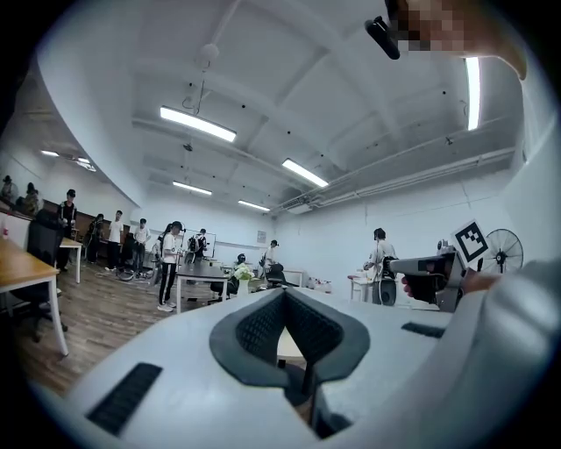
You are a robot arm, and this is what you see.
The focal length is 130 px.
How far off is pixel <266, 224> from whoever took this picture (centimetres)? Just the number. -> 674.9
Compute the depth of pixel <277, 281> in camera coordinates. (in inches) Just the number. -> 34.3
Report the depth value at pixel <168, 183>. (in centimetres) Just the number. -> 411.3
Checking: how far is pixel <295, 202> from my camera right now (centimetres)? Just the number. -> 479.9
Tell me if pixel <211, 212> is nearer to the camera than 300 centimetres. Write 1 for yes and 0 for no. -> 0
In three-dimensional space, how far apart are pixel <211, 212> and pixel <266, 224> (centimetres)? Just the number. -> 270.1
